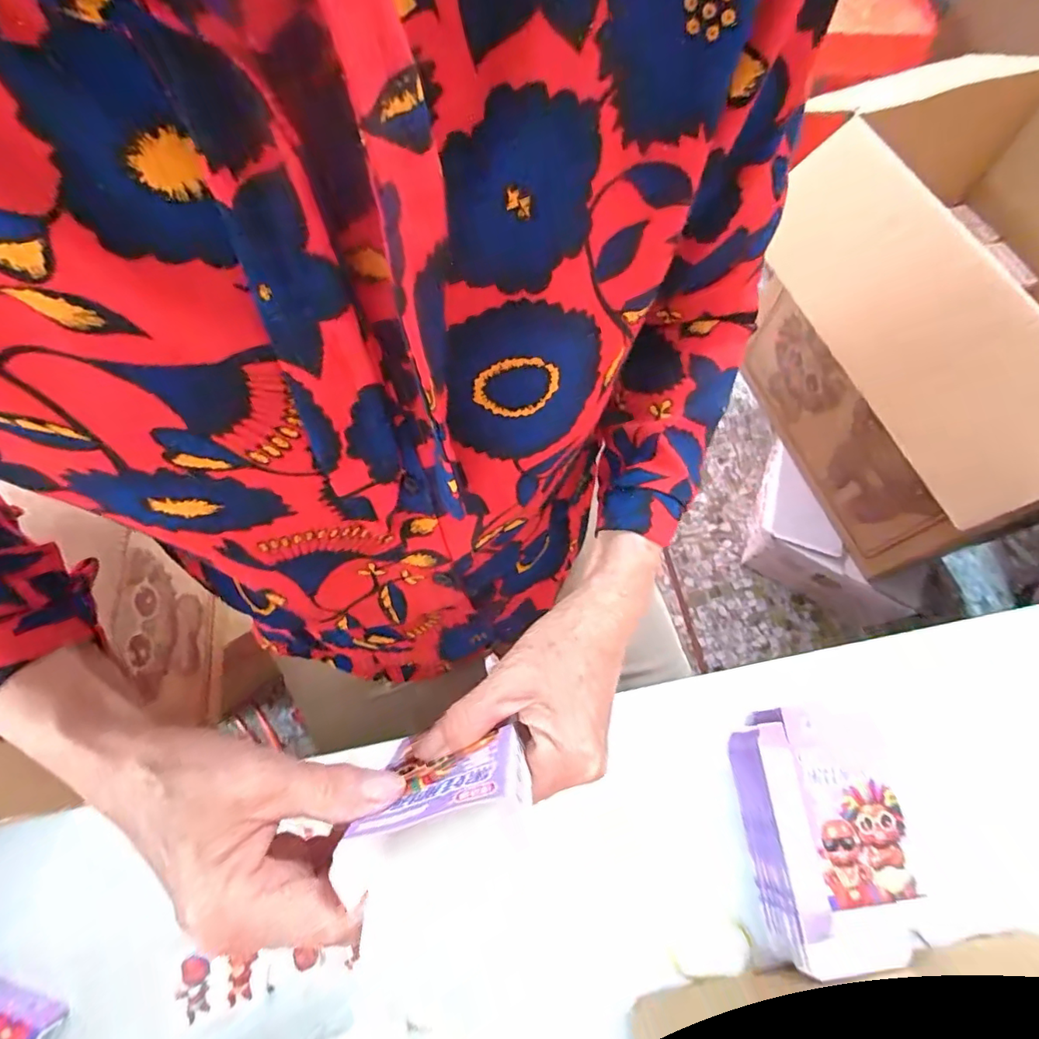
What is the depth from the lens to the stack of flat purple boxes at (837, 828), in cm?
32.8
